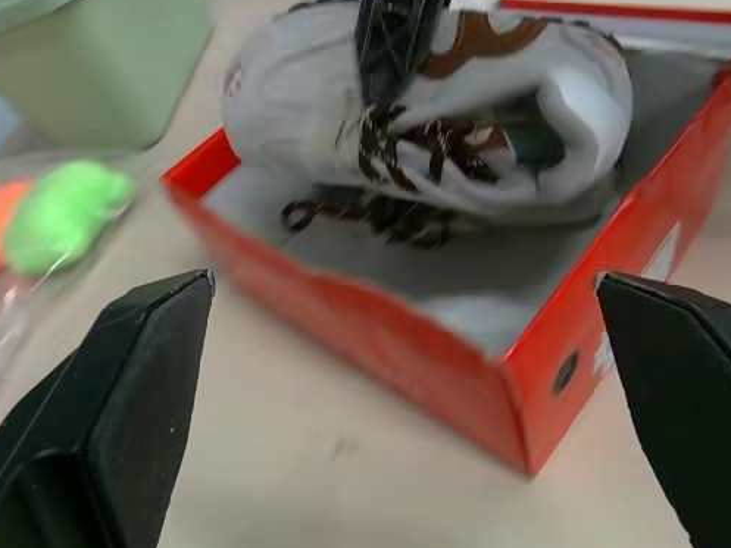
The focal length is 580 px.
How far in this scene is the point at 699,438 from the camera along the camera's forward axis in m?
0.075

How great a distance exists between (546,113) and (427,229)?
10.5cm

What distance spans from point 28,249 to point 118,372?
37.2 centimetres

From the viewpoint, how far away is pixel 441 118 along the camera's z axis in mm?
189

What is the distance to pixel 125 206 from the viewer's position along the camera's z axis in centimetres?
41.3

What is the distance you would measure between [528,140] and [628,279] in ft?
0.326

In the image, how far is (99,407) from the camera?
62mm

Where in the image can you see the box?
(506, 350)

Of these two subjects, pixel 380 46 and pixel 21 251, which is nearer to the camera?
pixel 380 46

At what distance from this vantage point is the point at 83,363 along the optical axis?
6.8 centimetres

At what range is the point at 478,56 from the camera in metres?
0.184

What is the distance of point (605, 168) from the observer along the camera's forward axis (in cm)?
17.8

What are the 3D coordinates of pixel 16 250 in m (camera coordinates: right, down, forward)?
(-0.235, -0.016, 0.385)

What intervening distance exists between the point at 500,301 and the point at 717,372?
173mm

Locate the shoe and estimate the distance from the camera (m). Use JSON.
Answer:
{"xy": [478, 99], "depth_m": 0.183}

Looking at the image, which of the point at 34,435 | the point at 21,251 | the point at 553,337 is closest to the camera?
the point at 34,435

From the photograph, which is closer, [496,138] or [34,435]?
[34,435]

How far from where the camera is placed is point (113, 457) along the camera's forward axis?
0.062m

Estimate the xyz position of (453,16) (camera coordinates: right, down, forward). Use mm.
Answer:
(29, -84, 187)
